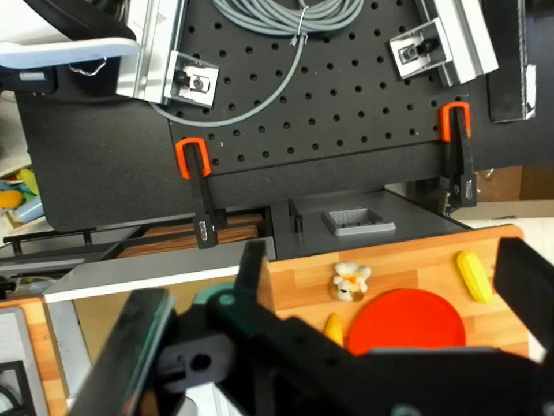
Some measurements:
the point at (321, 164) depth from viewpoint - 0.445 meters
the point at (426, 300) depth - 0.627 meters
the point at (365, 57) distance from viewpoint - 0.426 meters
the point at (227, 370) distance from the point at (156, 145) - 0.360 meters
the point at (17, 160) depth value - 1.127 meters
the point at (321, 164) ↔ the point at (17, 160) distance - 0.980 meters
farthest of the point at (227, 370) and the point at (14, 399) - the point at (14, 399)
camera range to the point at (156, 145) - 0.443 meters
